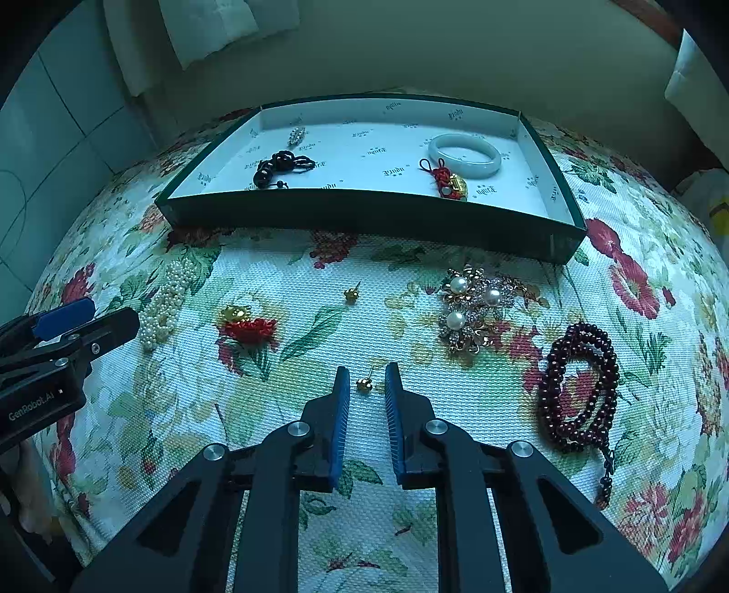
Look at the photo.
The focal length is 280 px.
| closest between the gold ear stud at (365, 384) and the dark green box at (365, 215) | the gold ear stud |
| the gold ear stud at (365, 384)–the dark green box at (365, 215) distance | 9.9 centimeters |
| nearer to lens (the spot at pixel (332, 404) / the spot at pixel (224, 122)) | the spot at pixel (332, 404) |
